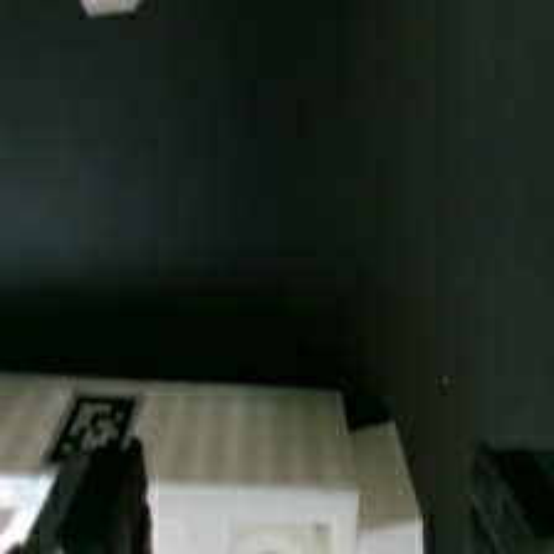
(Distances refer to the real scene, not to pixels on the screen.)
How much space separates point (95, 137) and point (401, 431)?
0.12m

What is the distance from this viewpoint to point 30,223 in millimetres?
128

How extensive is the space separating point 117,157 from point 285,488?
0.08m

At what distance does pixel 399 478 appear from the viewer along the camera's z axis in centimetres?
13.2

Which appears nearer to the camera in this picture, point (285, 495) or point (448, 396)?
point (285, 495)

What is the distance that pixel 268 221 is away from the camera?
130 mm

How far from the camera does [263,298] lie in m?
0.14

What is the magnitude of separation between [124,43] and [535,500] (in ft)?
0.40

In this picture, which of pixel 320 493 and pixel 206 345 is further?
pixel 206 345

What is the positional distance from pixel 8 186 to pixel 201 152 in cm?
6.2

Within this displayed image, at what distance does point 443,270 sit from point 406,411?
3.3 centimetres

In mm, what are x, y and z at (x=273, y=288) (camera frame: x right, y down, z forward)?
(-3, 3, 135)

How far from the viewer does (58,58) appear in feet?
0.39

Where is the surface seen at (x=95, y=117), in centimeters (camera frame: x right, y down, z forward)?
(-5.8, -2.7, 12.2)

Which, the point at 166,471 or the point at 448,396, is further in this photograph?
the point at 448,396

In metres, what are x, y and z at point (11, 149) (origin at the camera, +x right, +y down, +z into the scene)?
(-0.085, -0.022, 0.123)

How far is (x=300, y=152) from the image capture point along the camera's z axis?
125mm

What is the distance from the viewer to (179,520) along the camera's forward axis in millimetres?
117

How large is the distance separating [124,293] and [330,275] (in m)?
0.07

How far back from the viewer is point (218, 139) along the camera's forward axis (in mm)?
124

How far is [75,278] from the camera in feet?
0.43
